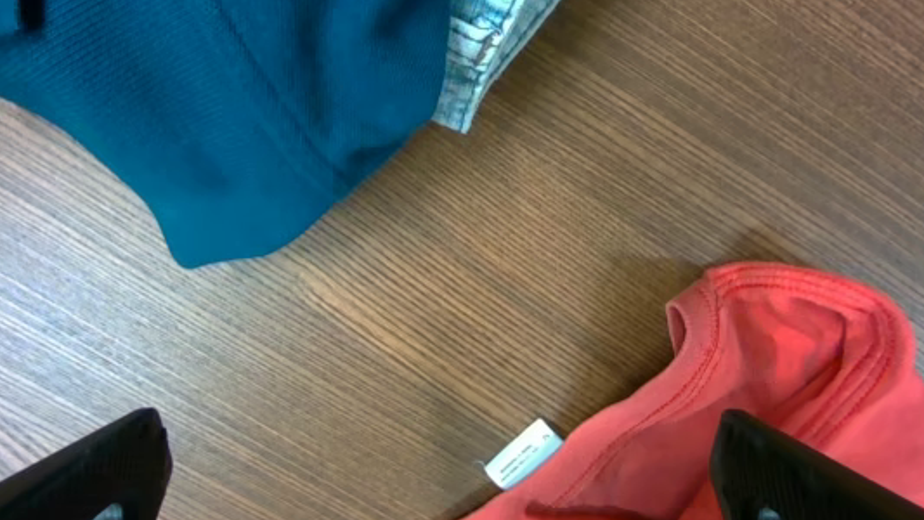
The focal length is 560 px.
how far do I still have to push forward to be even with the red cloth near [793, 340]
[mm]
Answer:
107
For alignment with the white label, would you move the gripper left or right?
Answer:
right
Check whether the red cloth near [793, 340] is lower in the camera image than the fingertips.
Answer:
no
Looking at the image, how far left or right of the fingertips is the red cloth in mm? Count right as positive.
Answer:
136
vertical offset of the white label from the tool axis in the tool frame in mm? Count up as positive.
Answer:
-108
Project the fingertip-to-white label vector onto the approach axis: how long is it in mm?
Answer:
103
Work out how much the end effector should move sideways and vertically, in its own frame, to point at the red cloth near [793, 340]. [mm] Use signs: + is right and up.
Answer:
136, -59
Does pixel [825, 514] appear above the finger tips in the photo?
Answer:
no
